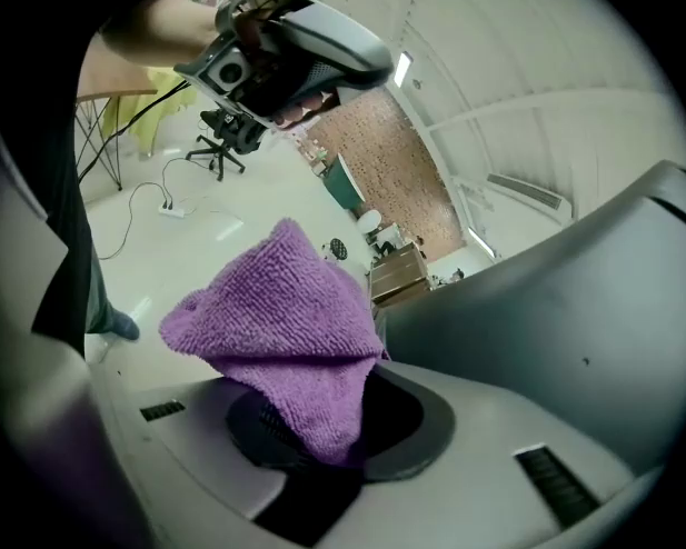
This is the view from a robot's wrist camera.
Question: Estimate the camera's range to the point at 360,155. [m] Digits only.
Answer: 3.177

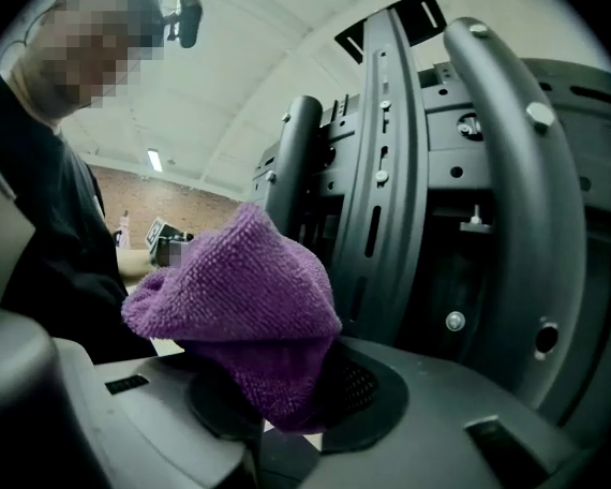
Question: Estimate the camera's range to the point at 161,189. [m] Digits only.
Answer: 3.012

